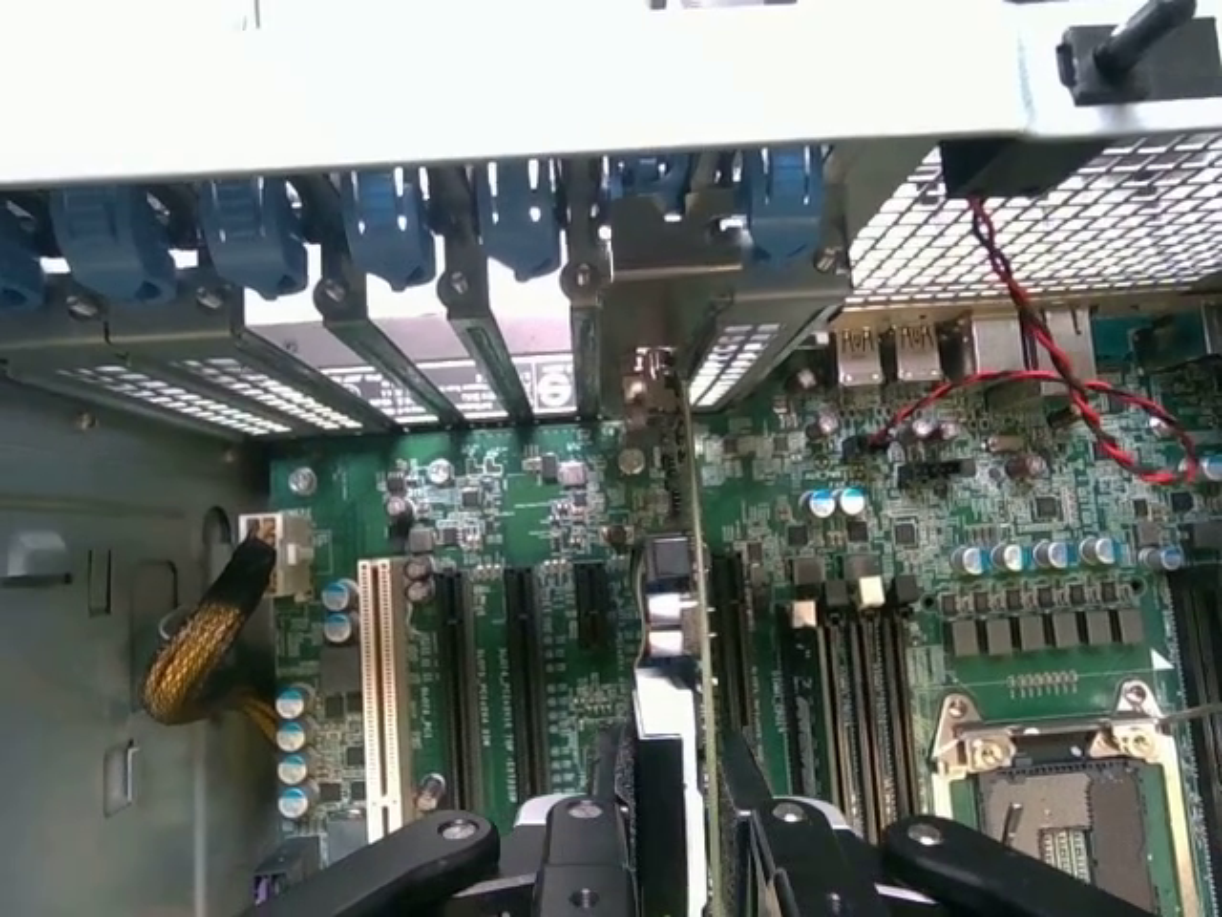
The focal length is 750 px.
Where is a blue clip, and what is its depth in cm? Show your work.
Pixel: (392, 211)
Edges: (348, 235), (427, 222)
Size in the image = √((427 − 348)² + (235 − 222)²) = 80 px
Physical size ≈ 1.2 cm
Depth = focal length × physical size / size in the image = 750 × 1.2 / 80 = 11.2 cm
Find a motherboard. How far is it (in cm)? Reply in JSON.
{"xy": [900, 516], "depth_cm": 23.1}
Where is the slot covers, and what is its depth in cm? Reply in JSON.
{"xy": [478, 333], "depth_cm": 13.5}
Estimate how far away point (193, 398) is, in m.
0.163
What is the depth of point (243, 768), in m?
0.211
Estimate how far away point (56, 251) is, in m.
0.118
